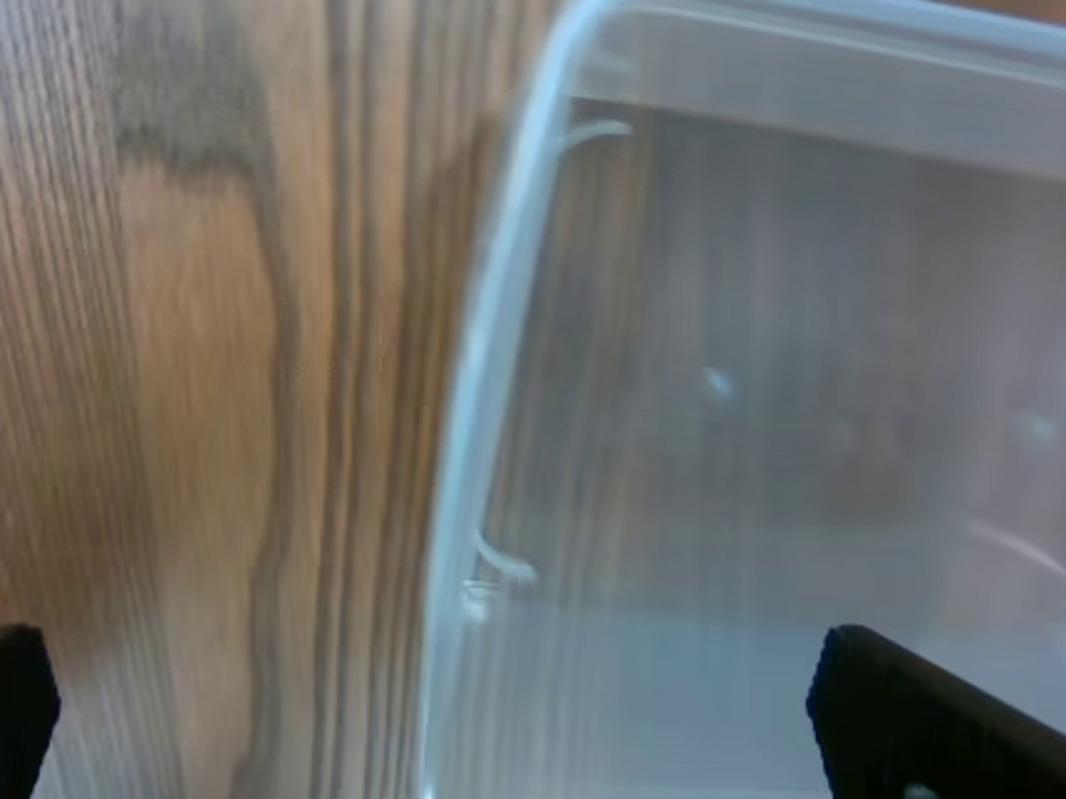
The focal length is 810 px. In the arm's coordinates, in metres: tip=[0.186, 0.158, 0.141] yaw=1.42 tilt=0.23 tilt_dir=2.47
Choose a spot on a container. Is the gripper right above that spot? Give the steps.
Container: pixel (844, 398)
Spot straight below the gripper: (378, 363)
Offset right in the image ≈ 0.154 m
Offset up in the image ≈ -0.014 m
Image right, in the arm's axes = (cos(yaw), sin(yaw)) = (cos(1.42), sin(1.42)) = (0.150, 0.989)
Image up, in the arm's axes = (-sin(yaw), cos(yaw)) = (-0.989, 0.150)
Move = offset right × image right + offset up × image up = 0.154 × (0.150, 0.989) + (-0.014) × (-0.989, 0.150) = (0.037, 0.150) m
Target = tip + move = (0.186, 0.158) + (0.037, 0.150) = (0.223, 0.308) m
Length of the move = √(0.037² + 0.150²) = 0.154 m
Lined up (within 0.02 m)? 0.154 ≥ 0.02, so no
